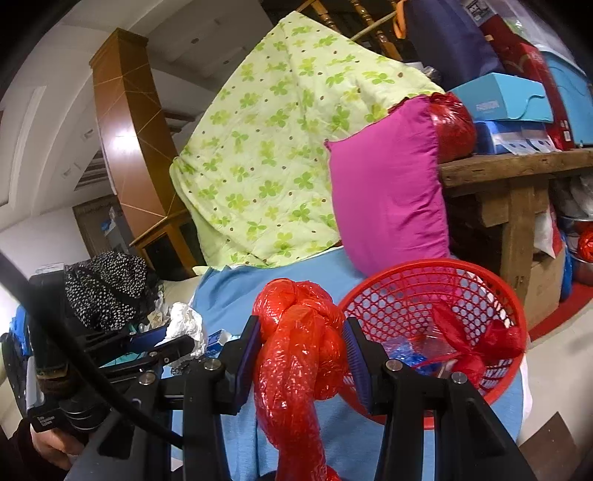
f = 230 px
(1) Which is further off, the surface at (291, 152) or the surface at (417, 93)?
Solution: the surface at (291, 152)
(2) If I'm looking through this camera, how far away is the surface at (298, 234)? Report lengths in mm.
Solution: about 1074 millimetres
(3) Quick one: depth of the surface at (287, 155)? Report lengths in mm.
Solution: about 1089 millimetres
(4) Would the surface at (232, 289) be more than 1900 millimetres from the camera in this shot? Reply YES or NO.
Solution: NO
(5) From this vantage point, how far off is the surface at (255, 221)? Report lengths in mm.
Solution: about 1158 millimetres
(6) Compute the norm of the vector from the surface at (255, 221) to the surface at (298, 234). Report lengths in mm.
Solution: about 252 millimetres
